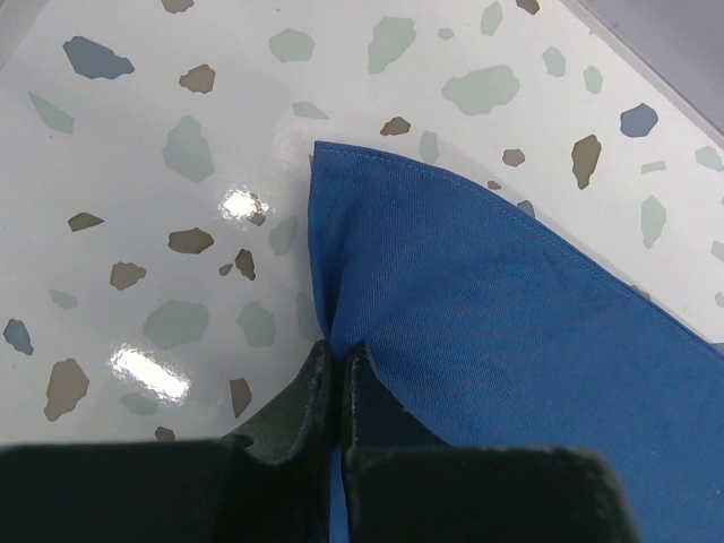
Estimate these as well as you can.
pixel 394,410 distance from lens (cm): 8.9
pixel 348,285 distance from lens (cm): 14.3
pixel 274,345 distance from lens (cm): 14.9
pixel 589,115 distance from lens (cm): 16.0
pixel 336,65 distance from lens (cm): 14.4
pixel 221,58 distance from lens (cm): 13.9
